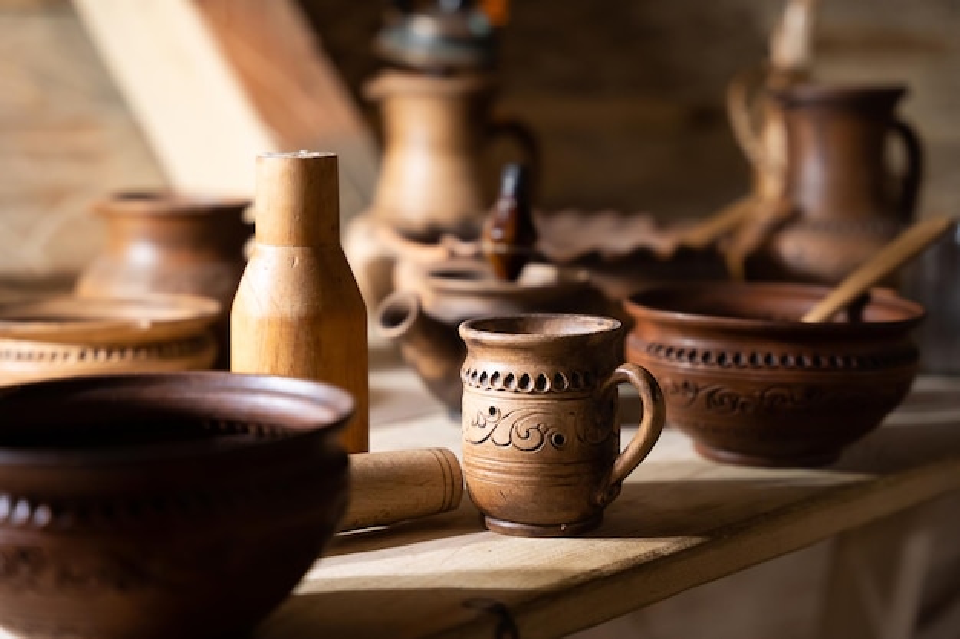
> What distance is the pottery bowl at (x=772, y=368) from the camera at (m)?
about 1.098 m
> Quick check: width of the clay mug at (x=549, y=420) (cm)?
about 10.0 cm
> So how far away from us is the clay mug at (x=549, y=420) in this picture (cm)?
about 97.3 cm
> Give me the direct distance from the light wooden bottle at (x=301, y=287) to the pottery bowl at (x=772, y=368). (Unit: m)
about 0.274 m
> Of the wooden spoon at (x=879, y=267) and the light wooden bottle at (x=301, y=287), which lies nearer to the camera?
the light wooden bottle
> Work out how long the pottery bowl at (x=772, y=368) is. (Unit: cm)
about 16.1 cm
